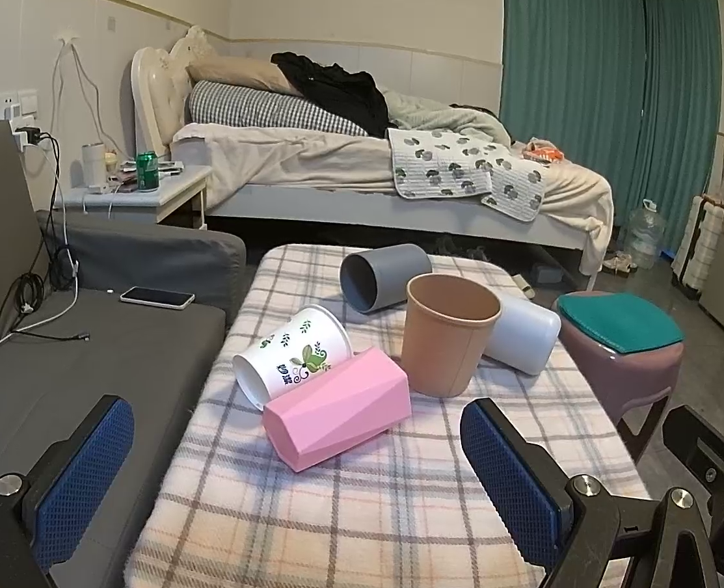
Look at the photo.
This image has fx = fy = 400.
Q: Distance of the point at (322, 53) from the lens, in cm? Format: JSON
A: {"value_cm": 253.4}
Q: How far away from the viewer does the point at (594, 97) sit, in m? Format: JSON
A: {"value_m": 2.770}
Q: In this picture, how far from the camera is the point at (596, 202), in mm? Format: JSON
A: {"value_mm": 1574}
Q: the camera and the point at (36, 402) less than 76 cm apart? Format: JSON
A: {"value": true}
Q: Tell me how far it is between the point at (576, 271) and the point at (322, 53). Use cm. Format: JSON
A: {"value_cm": 222.2}
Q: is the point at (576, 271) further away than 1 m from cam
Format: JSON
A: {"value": true}
